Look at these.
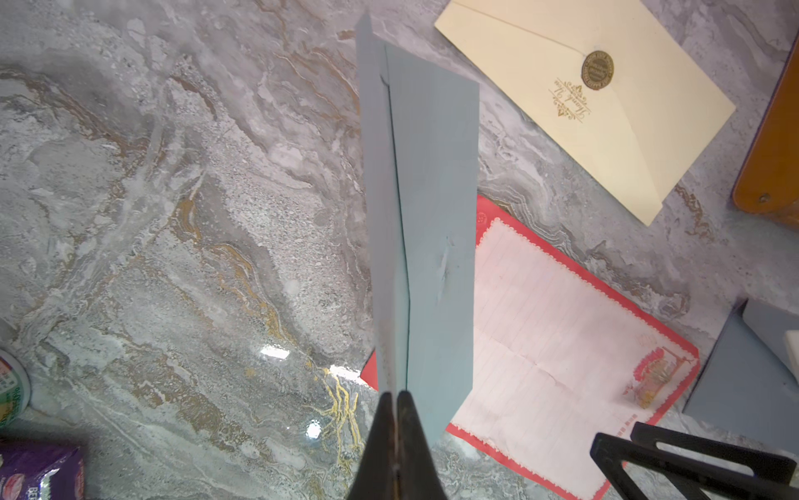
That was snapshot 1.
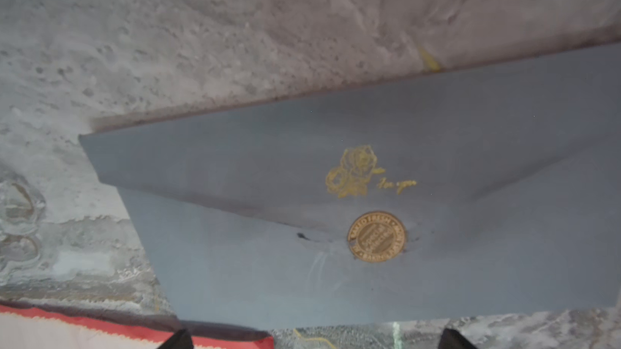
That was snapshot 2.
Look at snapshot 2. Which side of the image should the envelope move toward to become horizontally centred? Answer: Left.
